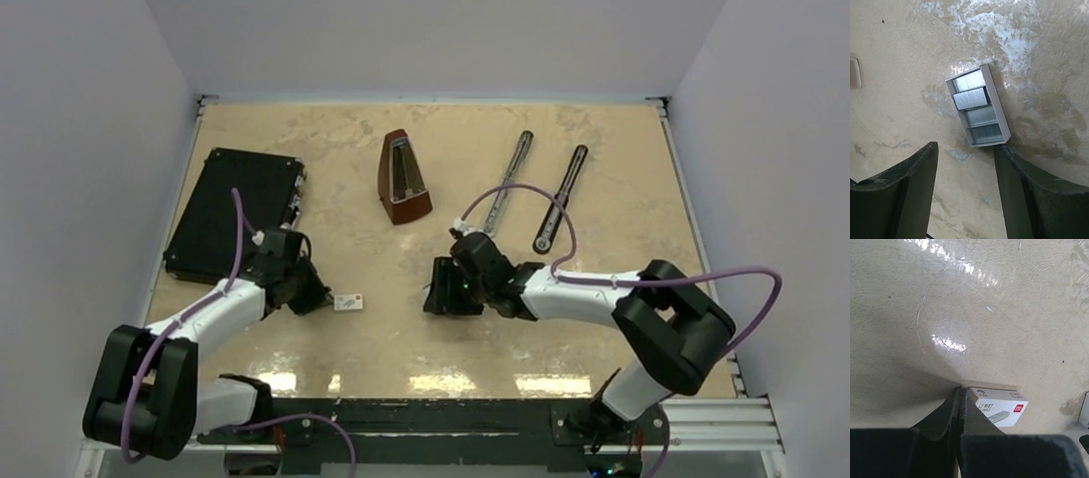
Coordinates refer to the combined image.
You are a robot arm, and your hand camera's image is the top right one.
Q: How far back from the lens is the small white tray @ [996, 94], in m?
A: 0.135 m
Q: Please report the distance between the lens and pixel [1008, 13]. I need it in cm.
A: 11.7 cm
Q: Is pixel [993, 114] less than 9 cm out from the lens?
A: no
